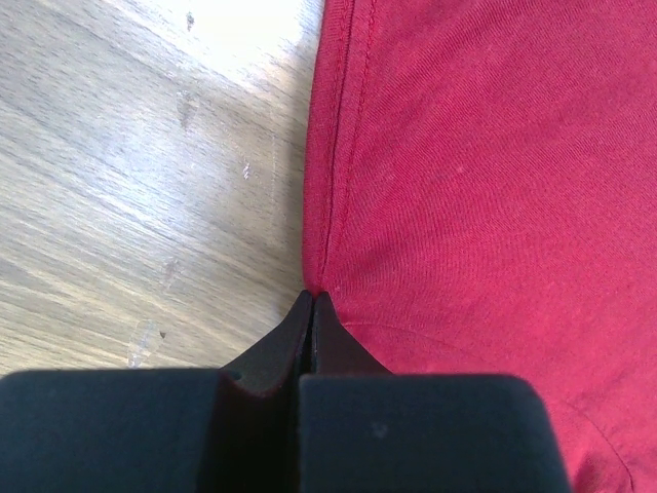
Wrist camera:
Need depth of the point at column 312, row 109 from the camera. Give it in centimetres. About 13.3 centimetres from the camera.
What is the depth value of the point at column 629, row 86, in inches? Around 5.6 inches.
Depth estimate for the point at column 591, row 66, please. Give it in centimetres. The depth is 13.9 centimetres.
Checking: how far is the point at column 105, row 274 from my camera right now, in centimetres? Roughly 14.8 centimetres from the viewpoint.
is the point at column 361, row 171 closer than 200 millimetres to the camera Yes
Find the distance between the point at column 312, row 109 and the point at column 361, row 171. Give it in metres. About 0.027 metres, straight-line.
